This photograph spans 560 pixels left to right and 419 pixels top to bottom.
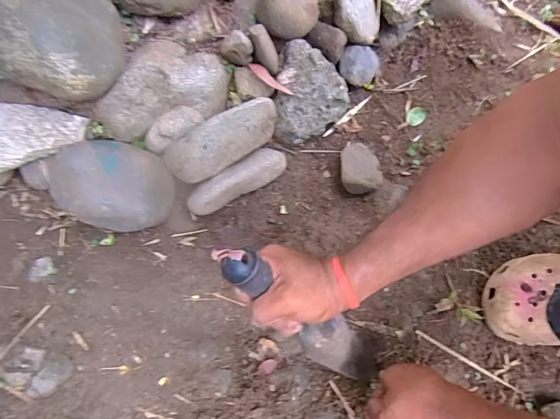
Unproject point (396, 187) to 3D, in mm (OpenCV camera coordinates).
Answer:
(169, -32, 573)

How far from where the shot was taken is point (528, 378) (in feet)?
1.561

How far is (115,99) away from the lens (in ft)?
1.649

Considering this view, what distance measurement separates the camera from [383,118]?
60.4cm

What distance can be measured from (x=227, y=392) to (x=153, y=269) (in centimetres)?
18.1

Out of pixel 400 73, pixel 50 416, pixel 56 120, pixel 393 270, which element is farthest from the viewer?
pixel 400 73

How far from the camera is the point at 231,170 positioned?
0.537 meters

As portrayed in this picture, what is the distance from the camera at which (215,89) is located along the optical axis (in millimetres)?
553

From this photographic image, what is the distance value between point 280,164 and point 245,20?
0.228m

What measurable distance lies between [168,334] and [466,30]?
620mm

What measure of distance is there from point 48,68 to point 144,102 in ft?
0.393

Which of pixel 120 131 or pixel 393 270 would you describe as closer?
pixel 393 270

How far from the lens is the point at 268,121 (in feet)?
1.798

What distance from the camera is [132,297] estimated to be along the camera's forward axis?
1.650ft

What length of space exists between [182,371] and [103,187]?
0.242 m

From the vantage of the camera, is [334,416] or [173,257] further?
[173,257]

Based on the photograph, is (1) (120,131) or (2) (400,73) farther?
(2) (400,73)

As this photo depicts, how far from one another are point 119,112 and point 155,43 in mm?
108

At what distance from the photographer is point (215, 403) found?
1.511ft

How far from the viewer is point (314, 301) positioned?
0.346m

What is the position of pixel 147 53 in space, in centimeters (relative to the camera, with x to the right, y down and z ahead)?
(-17.3, -20.5, 51.5)

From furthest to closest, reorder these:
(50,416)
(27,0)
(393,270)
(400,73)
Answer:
(400,73), (50,416), (27,0), (393,270)

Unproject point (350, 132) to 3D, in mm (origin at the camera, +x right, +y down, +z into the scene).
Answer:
(106, -117, 597)
